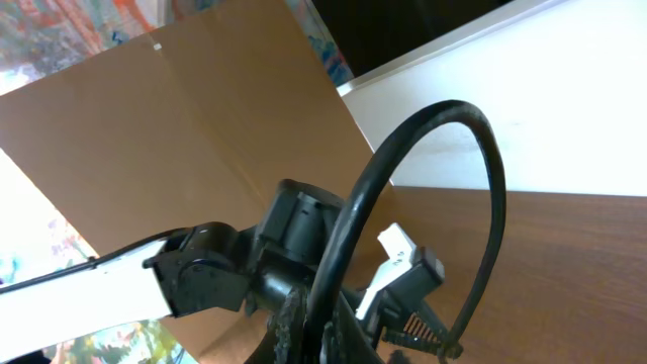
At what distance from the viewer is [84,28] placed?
1606 mm

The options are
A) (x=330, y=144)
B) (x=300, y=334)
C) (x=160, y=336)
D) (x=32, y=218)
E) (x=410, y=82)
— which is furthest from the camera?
(x=160, y=336)

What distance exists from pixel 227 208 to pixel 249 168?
12.8 centimetres

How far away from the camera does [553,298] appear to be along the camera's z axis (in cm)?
49.1

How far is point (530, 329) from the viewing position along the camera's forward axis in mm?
471

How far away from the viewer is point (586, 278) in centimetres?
48.9

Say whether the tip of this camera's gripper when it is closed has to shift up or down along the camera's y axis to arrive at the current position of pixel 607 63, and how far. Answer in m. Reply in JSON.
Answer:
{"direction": "up", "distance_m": 0.214}

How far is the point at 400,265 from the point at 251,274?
12.7cm

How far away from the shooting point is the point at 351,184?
108.8 centimetres

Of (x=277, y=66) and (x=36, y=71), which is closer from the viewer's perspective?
(x=277, y=66)

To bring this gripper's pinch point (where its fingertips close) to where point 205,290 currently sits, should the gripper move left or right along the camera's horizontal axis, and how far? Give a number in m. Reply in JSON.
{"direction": "left", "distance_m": 0.094}

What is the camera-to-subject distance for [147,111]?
81.7cm

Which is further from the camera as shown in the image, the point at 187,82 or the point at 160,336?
the point at 160,336

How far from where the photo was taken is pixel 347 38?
1.029m

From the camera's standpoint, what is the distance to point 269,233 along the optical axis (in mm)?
285

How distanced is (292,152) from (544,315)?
72.3 cm

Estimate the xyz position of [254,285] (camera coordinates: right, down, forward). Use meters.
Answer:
(-0.059, 0.092, 0.290)

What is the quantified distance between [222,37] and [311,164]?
43.6cm

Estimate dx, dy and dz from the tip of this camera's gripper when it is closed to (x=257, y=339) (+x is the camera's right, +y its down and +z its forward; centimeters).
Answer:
(-15.6, 35.5, 71.3)

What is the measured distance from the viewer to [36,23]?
5.020 ft

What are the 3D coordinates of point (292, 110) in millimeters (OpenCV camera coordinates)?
(-85, -215, 997)

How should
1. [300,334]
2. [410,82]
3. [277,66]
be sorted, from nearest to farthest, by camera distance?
[300,334], [410,82], [277,66]

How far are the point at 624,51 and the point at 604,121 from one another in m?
0.119

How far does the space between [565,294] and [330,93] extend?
80.2cm

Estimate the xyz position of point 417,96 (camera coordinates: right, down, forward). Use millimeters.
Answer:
(242, -214, 824)

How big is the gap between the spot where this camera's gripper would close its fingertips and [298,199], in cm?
19.1

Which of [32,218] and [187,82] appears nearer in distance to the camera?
[187,82]
